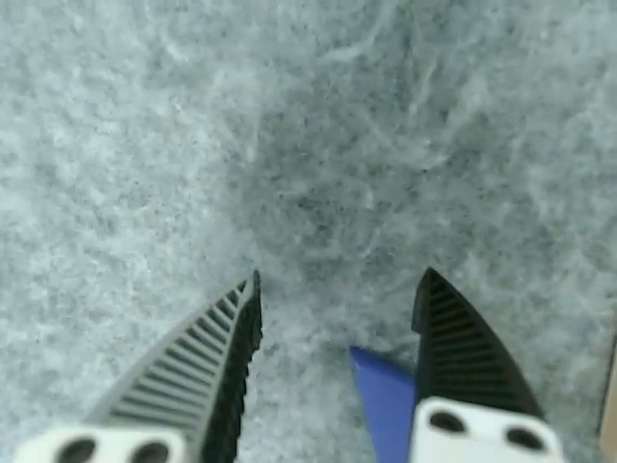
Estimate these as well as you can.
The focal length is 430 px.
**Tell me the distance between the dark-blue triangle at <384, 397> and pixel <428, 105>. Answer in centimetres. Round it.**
8

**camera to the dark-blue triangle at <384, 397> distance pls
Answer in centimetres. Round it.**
13

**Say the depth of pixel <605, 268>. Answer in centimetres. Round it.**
13

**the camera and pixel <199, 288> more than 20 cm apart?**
no

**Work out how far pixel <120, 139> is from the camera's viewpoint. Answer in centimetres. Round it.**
12

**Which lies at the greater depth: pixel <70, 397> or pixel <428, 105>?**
pixel <70, 397>

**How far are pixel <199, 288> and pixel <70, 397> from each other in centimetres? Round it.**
6

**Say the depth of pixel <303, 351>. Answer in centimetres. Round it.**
14

